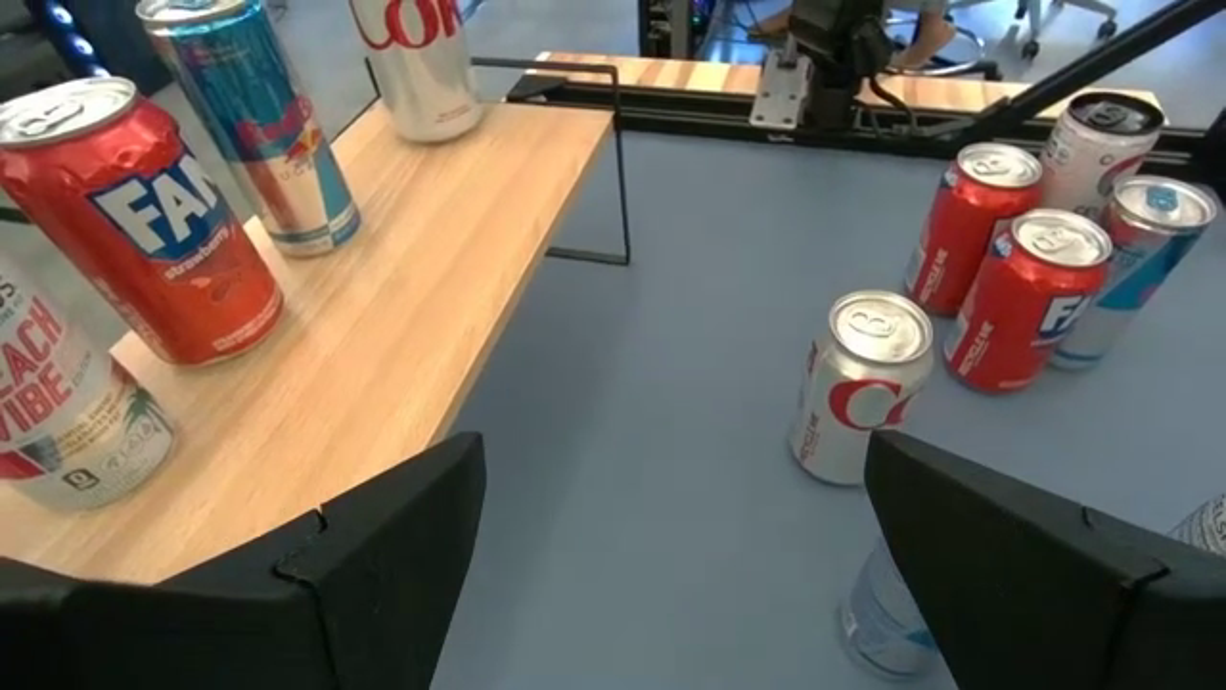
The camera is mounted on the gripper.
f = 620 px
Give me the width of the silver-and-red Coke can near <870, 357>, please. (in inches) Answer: The real-world width of the silver-and-red Coke can near <870, 357> is close to 2.4in.
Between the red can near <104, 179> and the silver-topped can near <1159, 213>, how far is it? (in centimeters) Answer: The estimated distance from the red can near <104, 179> to the silver-topped can near <1159, 213> is 55.4cm.
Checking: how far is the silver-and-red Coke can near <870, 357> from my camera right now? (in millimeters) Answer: The distance between the lens and the silver-and-red Coke can near <870, 357> is 331mm.
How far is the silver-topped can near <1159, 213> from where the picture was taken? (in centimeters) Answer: The silver-topped can near <1159, 213> lies at roughly 37.9cm from the camera.
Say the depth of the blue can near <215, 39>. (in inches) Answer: In camera coordinates, the blue can near <215, 39> has a depth of 10.8in.
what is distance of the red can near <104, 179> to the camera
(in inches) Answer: Measured from the camera, the red can near <104, 179> is 9.5in away.
